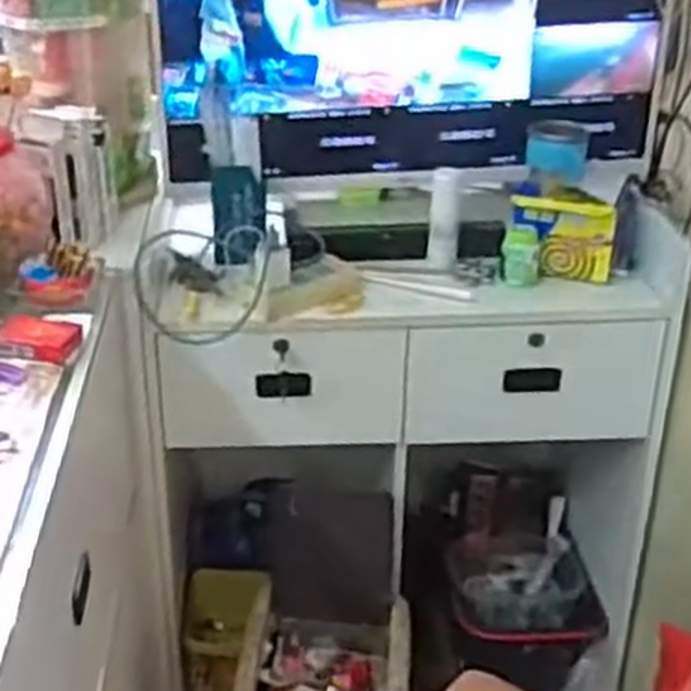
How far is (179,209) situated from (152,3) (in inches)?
14.89

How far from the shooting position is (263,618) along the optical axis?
4.883ft

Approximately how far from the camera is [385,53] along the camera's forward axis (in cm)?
148.9

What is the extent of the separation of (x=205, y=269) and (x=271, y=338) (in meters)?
0.143

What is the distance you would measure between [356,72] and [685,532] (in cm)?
78.0

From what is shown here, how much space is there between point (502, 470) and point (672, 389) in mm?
390

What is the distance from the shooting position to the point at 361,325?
1.380 meters

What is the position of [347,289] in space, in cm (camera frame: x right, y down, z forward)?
(0.1, -7.5, 139.6)

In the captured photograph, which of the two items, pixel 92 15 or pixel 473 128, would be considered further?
pixel 473 128

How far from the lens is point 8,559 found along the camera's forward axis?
80.3cm

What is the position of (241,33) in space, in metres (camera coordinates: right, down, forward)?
(-0.146, -0.434, 1.437)

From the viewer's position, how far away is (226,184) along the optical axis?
146.1 centimetres

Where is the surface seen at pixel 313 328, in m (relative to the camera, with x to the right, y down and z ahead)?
(-0.045, -0.023, 1.385)

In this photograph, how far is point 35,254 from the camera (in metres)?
1.231

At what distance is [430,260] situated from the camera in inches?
59.30

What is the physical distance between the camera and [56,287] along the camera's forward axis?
1166 mm

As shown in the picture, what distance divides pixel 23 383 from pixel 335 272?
0.496 metres

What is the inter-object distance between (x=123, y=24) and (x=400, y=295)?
0.529 m

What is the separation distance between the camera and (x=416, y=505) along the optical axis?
5.922 feet

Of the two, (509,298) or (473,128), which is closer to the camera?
(509,298)
